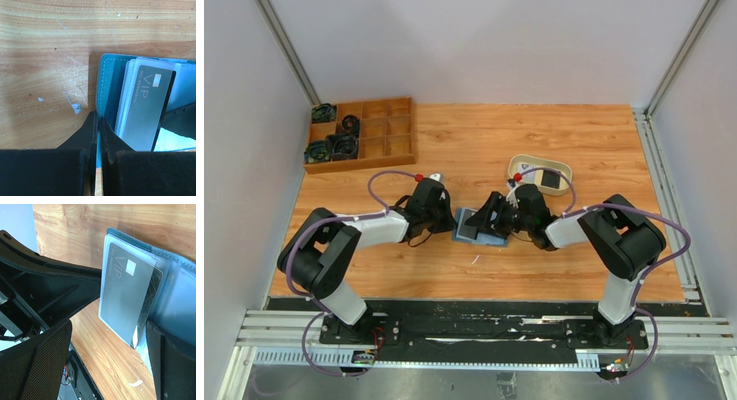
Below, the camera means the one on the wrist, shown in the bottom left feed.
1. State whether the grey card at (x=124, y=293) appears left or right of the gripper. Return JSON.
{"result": "right"}
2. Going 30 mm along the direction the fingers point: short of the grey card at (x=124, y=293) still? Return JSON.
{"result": false}
